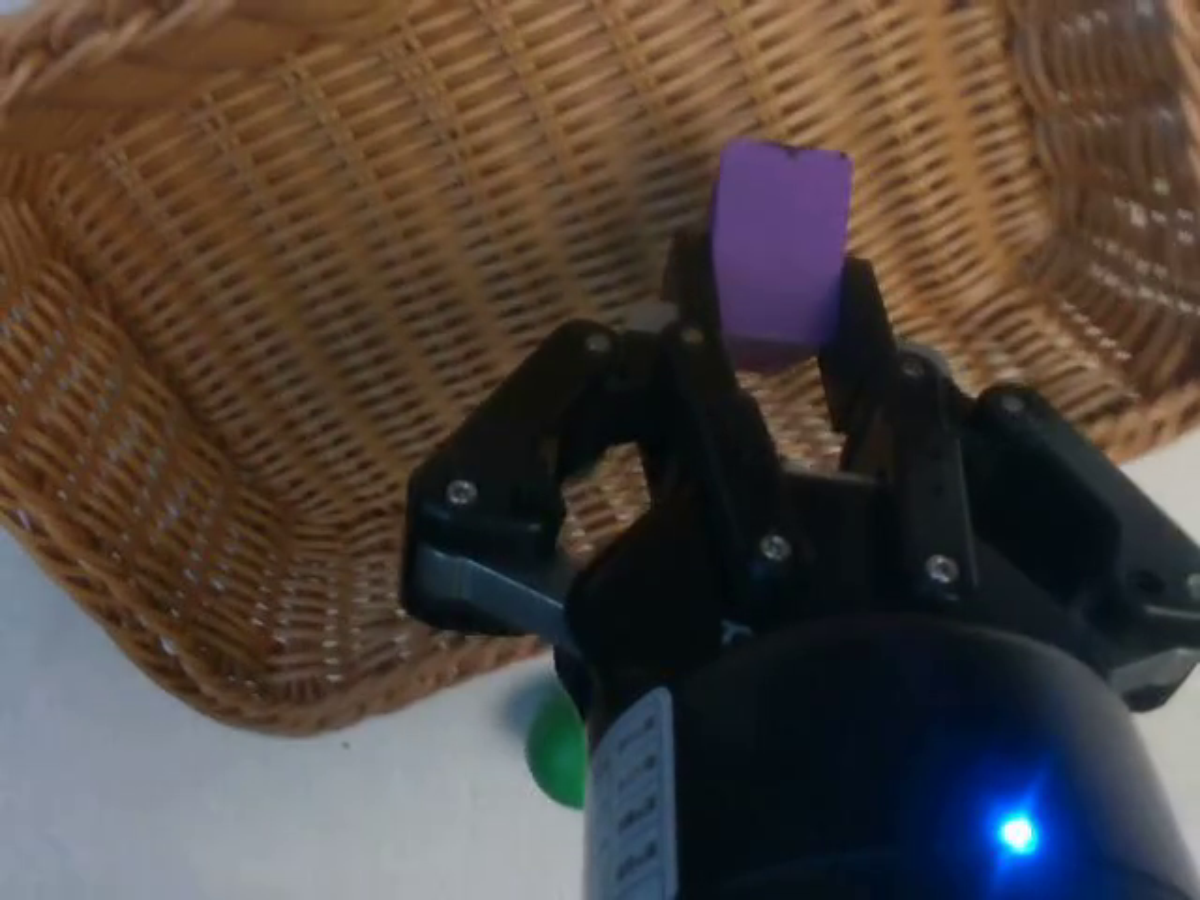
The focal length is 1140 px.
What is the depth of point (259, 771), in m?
0.431
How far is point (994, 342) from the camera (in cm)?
31.5
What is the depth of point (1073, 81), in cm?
27.4
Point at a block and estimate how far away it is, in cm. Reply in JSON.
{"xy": [777, 248], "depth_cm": 21.6}
